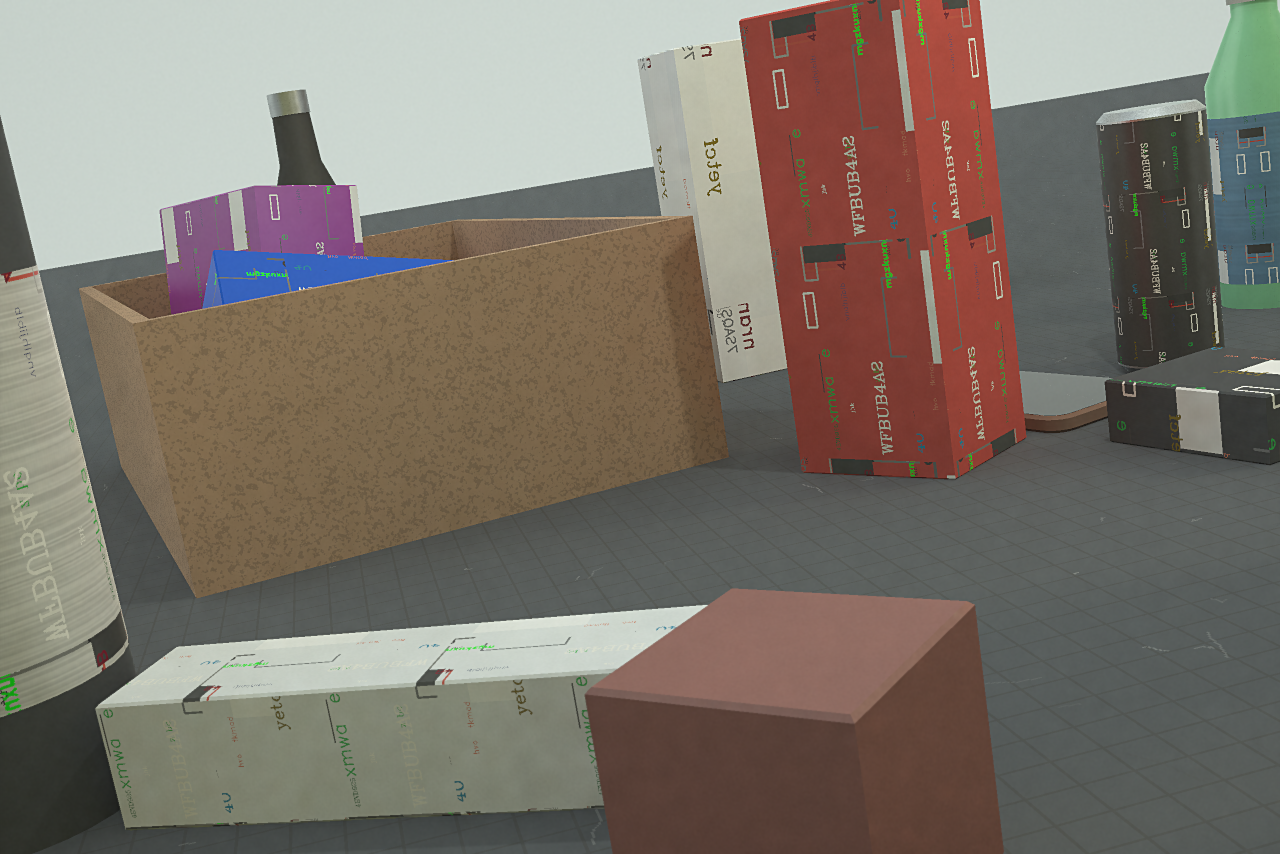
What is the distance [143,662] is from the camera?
549mm

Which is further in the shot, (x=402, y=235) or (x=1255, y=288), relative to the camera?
(x=402, y=235)

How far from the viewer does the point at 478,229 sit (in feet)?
3.216

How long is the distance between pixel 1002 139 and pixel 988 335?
9.054 feet

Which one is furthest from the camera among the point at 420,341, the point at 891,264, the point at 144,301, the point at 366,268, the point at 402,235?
the point at 402,235

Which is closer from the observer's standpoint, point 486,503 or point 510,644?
point 510,644

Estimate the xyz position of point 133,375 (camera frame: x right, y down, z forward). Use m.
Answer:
(-0.231, -0.023, 0.664)

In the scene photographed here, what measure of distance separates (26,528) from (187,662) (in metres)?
0.059

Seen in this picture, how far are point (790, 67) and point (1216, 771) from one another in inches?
14.46

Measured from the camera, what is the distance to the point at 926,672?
285 millimetres

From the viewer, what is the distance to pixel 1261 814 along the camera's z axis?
0.319 m

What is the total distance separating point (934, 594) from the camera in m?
0.485

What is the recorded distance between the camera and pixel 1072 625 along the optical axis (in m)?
0.440

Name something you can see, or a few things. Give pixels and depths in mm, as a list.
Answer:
- cube (801, 731): 265 mm
- box (371, 723): 379 mm

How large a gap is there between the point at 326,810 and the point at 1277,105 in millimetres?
705

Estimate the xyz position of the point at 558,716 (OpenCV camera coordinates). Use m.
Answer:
(-0.021, 0.073, 0.367)

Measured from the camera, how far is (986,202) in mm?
632

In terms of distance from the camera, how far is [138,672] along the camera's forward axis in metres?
0.538
